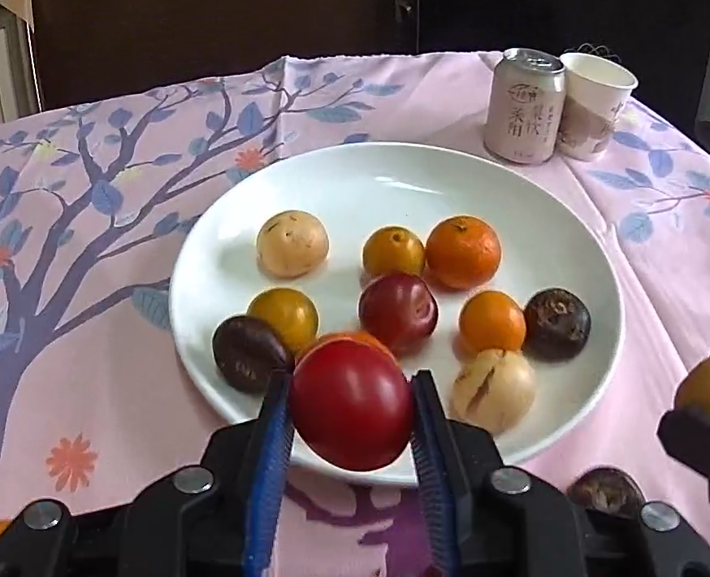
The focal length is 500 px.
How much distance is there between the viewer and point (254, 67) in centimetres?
103.1

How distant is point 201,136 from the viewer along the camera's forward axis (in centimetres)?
43.5

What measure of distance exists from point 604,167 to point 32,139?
57.4 cm

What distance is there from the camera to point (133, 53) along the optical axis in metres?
0.932

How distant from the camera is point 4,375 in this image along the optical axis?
25.1 cm

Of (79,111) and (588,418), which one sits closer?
(588,418)

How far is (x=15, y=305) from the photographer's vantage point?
0.291 meters

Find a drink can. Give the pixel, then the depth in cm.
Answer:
[524,105], 37.2 cm

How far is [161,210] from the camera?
366 millimetres

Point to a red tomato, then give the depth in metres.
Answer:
(353, 414), 0.106 metres

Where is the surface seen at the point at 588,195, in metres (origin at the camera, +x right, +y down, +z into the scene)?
(0.195, -0.076, 0.380)

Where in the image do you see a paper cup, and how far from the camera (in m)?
(595, 105), 0.373 m

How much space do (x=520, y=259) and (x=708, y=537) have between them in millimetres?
213

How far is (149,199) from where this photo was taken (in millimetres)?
376

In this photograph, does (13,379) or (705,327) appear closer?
(13,379)

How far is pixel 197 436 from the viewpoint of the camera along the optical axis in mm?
235

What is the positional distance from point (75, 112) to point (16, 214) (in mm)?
185

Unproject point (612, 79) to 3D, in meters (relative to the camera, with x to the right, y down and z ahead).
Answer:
(0.236, -0.187, 0.383)

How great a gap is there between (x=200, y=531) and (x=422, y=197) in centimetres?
31.3

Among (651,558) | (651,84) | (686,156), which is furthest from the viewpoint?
(651,84)

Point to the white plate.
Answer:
(406, 184)
